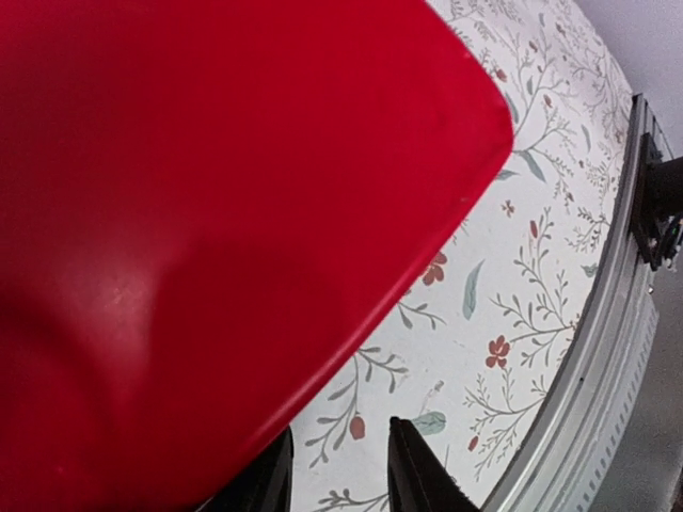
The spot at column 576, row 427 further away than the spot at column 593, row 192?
No
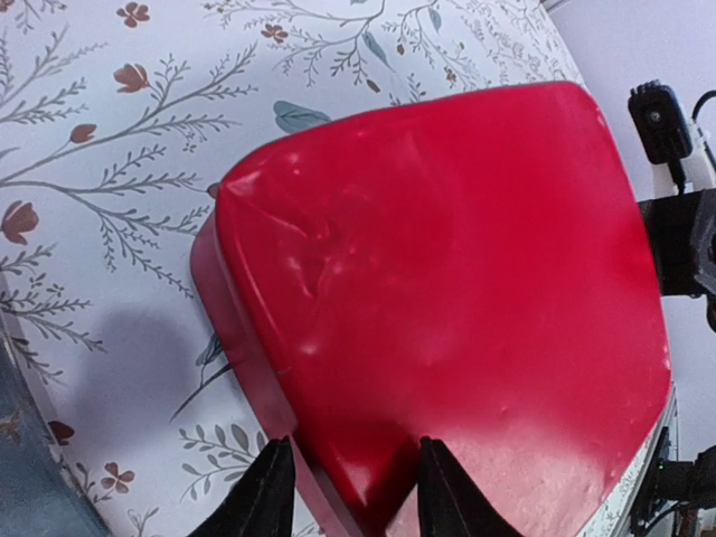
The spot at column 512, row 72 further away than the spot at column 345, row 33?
Yes
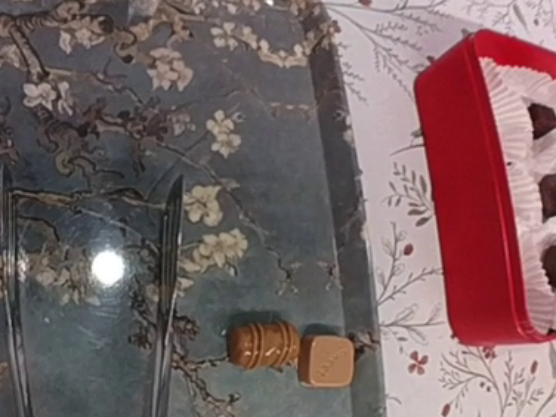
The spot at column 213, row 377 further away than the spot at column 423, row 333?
No
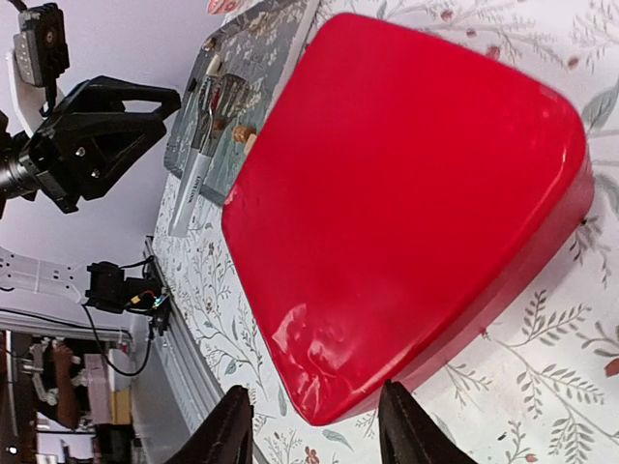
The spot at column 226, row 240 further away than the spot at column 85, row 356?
No
